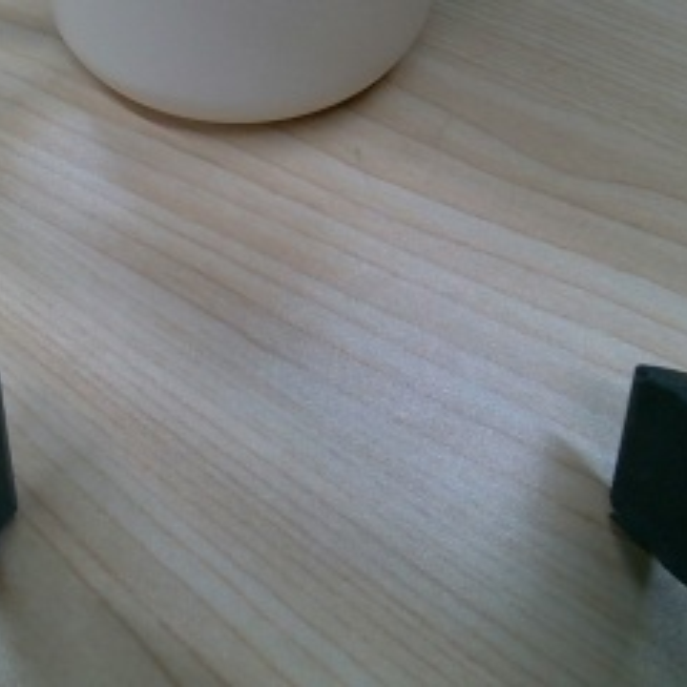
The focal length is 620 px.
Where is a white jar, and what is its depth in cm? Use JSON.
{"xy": [221, 61], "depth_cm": 11.3}
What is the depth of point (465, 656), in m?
0.085
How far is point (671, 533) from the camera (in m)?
0.074
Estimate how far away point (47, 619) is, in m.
0.087
